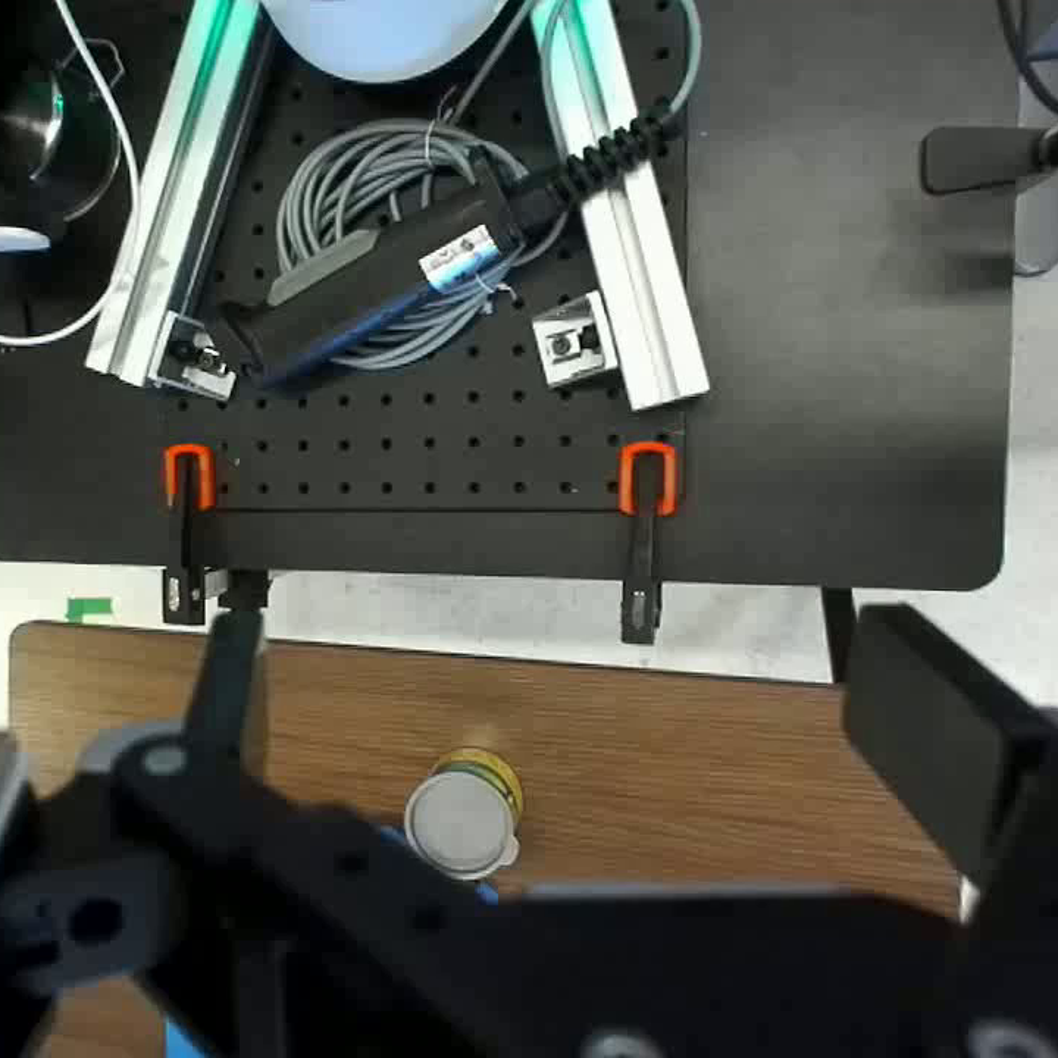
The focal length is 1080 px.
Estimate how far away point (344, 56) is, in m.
0.583
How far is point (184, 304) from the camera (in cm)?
66.1
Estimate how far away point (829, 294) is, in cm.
57.0
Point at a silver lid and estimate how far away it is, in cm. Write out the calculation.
Location: (470, 819)
Opposite edges: (435, 777), (484, 875)
Apparent size = sqrt((484 - 435)^2 + (875 - 777)^2) = 110 px
Physical size ≈ 6.2 cm
Depth = focal length * physical size / apparent size = 1080 * 6.2 / 110 = 60.9 cm
